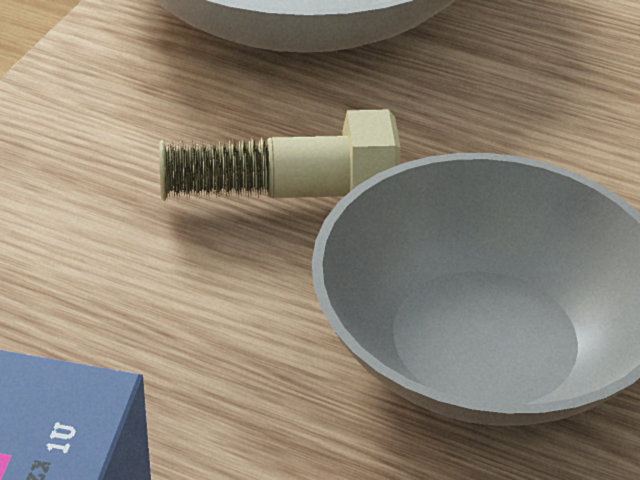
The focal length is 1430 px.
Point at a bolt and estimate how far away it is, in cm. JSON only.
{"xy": [287, 162], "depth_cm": 44.5}
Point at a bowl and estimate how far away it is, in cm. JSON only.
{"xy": [485, 286], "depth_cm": 43.5}
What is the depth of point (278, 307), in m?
0.432
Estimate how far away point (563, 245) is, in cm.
43.6
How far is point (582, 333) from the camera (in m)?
0.421
